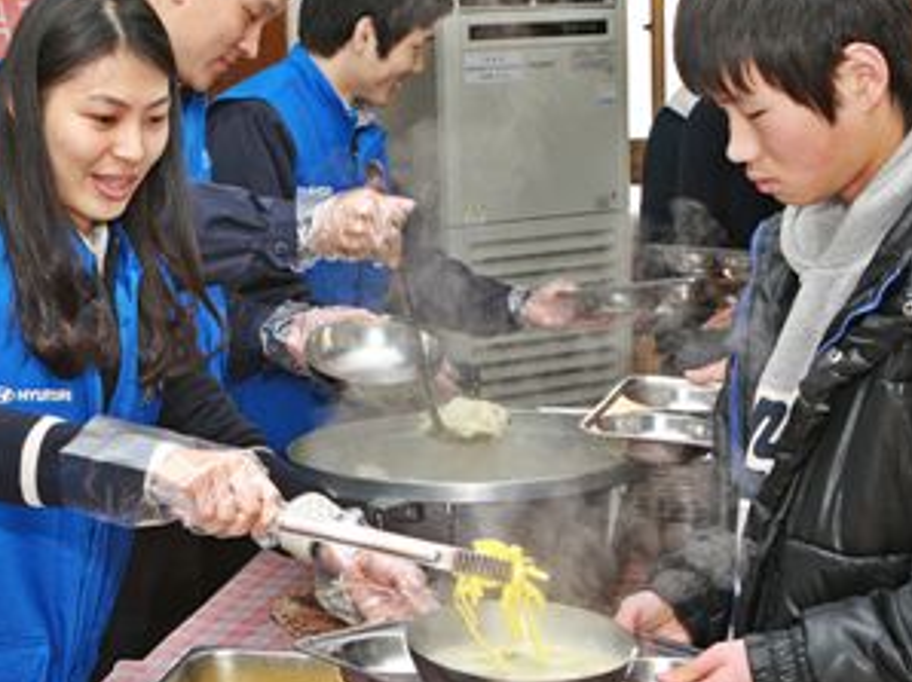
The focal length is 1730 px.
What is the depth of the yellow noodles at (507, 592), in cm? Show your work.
Endpoints: (503, 541), (504, 657)
True size ≈ 12.9 cm
Apparent size = sqrt((504 - 503)^2 + (657 - 541)^2) = 116 px
Distance from the camera = focal length * true size / apparent size = 1730 * 12.9 / 116 = 192.4 cm
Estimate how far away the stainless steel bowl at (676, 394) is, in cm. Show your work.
Endpoints: (623, 389), (717, 399)
True size ≈ 15.2 cm
Apparent size = sqrt((717 - 623)^2 + (399 - 389)^2) = 95 px
Distance from the camera = focal length * true size / apparent size = 1730 * 15.2 / 95 = 276.8 cm
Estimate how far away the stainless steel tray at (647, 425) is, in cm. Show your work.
Endpoints: (579, 422), (715, 423)
True size ≈ 20.3 cm
Apparent size = sqrt((715 - 579)^2 + (423 - 422)^2) = 136 px
Distance from the camera = focal length * true size / apparent size = 1730 * 20.3 / 136 = 258.2 cm
